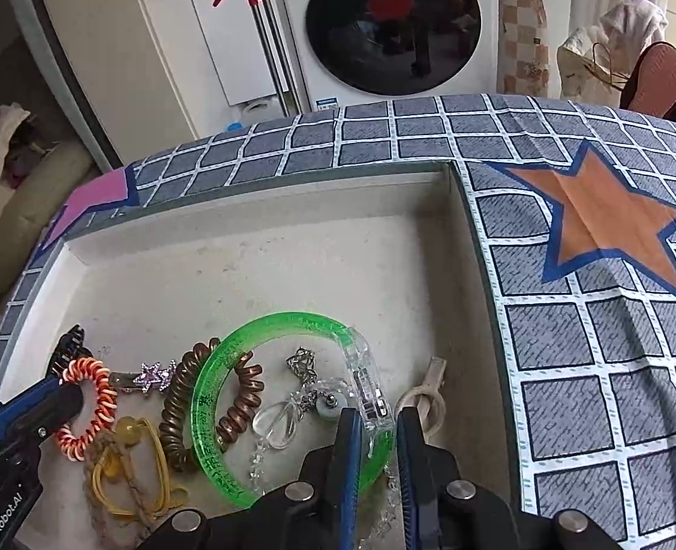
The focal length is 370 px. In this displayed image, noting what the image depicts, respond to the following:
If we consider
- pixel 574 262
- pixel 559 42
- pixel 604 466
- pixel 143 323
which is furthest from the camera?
pixel 559 42

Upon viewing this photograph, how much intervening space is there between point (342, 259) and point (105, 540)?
188 mm

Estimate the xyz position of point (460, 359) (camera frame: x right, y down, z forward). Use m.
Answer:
(0.050, 0.034, 0.142)

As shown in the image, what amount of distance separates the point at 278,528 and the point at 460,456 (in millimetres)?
82

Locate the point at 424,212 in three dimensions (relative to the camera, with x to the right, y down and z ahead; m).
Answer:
(0.048, -0.035, 0.200)

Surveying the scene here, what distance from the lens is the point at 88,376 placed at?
0.550 feet

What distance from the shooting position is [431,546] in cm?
5.7

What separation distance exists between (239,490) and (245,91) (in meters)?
1.224

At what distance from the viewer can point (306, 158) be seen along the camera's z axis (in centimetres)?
27.1

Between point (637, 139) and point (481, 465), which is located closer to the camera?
point (481, 465)

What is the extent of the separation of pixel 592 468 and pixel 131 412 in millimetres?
212

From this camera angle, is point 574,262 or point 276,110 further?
point 276,110

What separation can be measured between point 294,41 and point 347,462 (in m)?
1.128

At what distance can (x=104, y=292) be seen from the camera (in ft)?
0.735

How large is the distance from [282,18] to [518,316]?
108.0cm

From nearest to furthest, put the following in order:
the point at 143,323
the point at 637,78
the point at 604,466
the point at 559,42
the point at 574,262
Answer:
the point at 604,466
the point at 574,262
the point at 143,323
the point at 637,78
the point at 559,42

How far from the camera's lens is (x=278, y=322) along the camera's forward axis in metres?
0.134

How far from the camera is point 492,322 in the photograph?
120mm

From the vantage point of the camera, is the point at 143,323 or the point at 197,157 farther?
the point at 197,157

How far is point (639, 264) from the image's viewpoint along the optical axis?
0.509 feet

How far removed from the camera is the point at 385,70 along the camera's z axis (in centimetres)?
99.1

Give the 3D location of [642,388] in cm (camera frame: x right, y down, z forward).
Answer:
(13.2, 4.5, 11.5)

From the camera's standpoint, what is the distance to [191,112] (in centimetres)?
85.6
